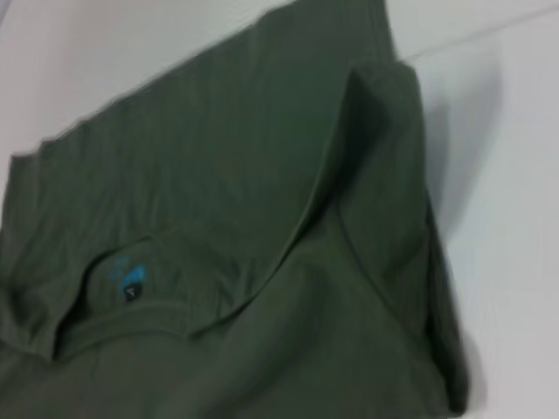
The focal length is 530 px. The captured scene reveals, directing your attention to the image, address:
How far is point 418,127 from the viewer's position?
34.1 cm

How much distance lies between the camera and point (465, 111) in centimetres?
34.8

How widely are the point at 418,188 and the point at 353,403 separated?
13.3cm

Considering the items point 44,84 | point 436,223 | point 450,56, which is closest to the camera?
point 436,223

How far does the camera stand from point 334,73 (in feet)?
1.434

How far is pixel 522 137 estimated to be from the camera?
31.5cm

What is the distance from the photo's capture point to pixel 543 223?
28.6 centimetres

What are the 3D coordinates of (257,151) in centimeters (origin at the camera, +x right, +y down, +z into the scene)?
(-2.3, -5.1, 44.8)

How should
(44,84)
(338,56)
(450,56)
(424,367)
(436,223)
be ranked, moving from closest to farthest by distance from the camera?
(424,367)
(436,223)
(450,56)
(338,56)
(44,84)

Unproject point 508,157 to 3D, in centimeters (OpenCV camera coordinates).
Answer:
(13.2, -3.2, 31.5)

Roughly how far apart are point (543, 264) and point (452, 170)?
0.269 feet

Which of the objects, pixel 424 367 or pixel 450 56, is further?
pixel 450 56

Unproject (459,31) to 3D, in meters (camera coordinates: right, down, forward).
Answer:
(0.125, -0.128, 0.381)

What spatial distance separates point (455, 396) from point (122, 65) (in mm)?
584

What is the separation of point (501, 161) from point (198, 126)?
0.968 ft

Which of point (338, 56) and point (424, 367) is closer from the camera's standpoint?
point (424, 367)

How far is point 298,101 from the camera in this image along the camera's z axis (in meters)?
0.447

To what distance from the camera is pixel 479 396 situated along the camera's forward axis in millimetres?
267

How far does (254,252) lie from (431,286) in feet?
0.464

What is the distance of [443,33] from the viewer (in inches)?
15.37

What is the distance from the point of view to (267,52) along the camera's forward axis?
1.636ft

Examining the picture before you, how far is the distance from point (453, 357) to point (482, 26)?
0.752ft
